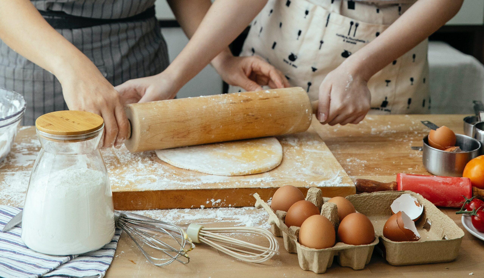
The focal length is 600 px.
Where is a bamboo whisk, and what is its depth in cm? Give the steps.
Position in the image: (236, 243)
Edge pixels: (186, 231), (278, 252)
Size in pixels = √((278 - 186)² + (252 - 231)²) = 94 px
Physical size ≈ 11.3 cm
Depth = focal length · physical size / size in pixels = 600 · 11.3 / 94 = 72.1 cm
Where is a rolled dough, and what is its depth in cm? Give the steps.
Position in the image: (226, 156)
Edge pixels: (160, 158), (281, 154)
Size in pixels = √((281 - 160)² + (158 - 154)²) = 121 px
Physical size ≈ 19.2 cm
Depth = focal length · physical size / size in pixels = 600 · 19.2 / 121 = 95.2 cm
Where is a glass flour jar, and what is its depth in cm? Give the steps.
Position in the image: (68, 187)
Edge pixels: (64, 255), (71, 111)
Size in pixels = √((71 - 64)² + (255 - 111)²) = 144 px
Physical size ≈ 16.4 cm
Depth = focal length · physical size / size in pixels = 600 · 16.4 / 144 = 68.3 cm
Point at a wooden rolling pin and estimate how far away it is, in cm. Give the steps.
Position in the image: (218, 118)
Edge pixels: (132, 129), (316, 107)
Size in pixels = √((316 - 132)² + (129 - 107)²) = 185 px
Physical size ≈ 30.0 cm
Depth = focal length · physical size / size in pixels = 600 · 30.0 / 185 = 97.3 cm
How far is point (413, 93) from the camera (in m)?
1.276
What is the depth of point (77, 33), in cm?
109.8
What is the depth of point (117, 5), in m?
1.097
